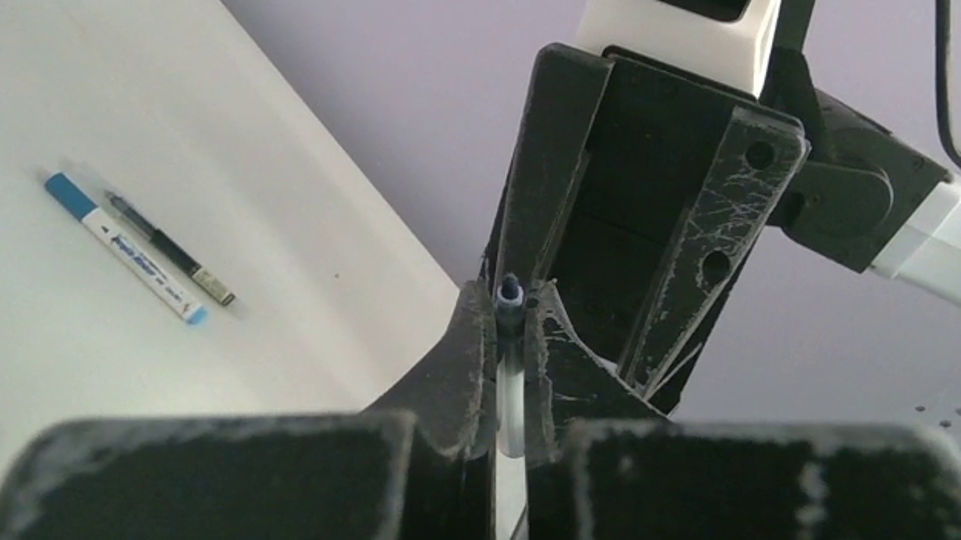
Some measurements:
- If a wipe transition reveals the image starting from the right edge, is the gripper revealed after or before the black marker seen at column 158, row 240?
- Before.
- In an image editor, if I drag the gripper horizontally until it overlaps the slim white pen seen at column 95, row 221, which direction, left or right, do I drag?
- Left.
- Would the right arm have the shorter reach to the slim white pen seen at column 95, row 221, if arms stood at the photo's left and right edges?
- No.
